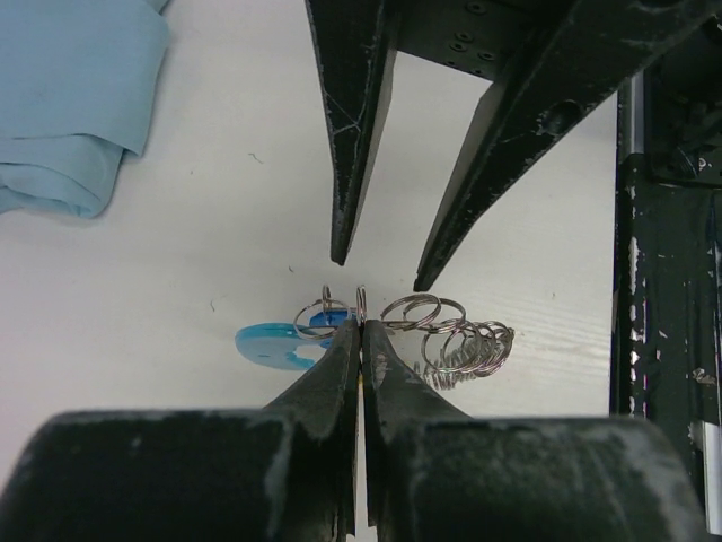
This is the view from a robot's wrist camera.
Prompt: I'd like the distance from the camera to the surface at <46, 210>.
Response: 379 mm

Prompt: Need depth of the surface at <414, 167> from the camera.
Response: 376 mm

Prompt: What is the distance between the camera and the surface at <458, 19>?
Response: 119 mm

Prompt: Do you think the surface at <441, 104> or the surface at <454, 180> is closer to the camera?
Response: The surface at <454, 180>

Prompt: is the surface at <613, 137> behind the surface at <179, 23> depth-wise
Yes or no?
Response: No

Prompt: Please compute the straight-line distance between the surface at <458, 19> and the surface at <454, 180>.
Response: 44 mm

